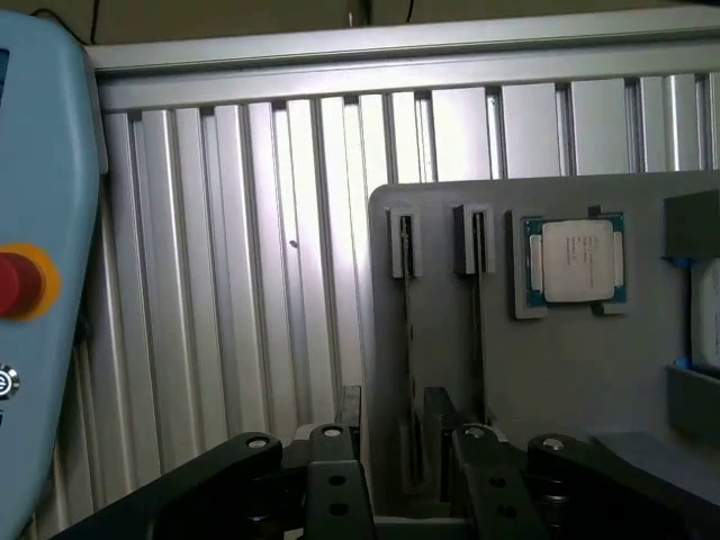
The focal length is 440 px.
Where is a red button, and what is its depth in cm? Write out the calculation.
Location: (20, 278)
Endpoints: (21, 255), (21, 315)
Span in pixels = 315 - 255 = 60 px
Physical span ≈ 2.8 cm
Depth = focal length * physical span / span in pixels = 440 * 2.8 / 60 = 20.5 cm
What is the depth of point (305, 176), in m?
0.25
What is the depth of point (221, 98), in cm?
24.4
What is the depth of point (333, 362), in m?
0.25
